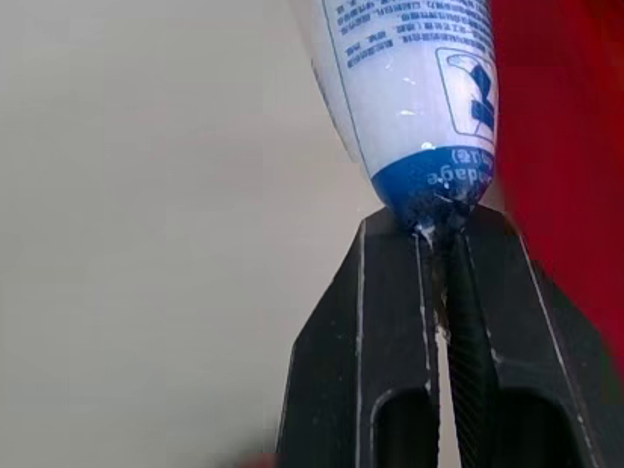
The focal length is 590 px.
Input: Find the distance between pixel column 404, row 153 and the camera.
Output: approximately 8.3 cm
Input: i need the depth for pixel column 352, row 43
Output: approximately 9.2 cm
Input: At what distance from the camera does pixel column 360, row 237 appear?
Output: approximately 8.3 cm
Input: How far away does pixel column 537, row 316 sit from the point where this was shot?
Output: approximately 6.5 cm
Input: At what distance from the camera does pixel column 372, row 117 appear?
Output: approximately 8.8 cm
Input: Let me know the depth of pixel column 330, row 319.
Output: approximately 6.8 cm
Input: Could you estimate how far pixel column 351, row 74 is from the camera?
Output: approximately 9.1 cm
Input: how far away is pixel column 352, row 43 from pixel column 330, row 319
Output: approximately 4.7 cm
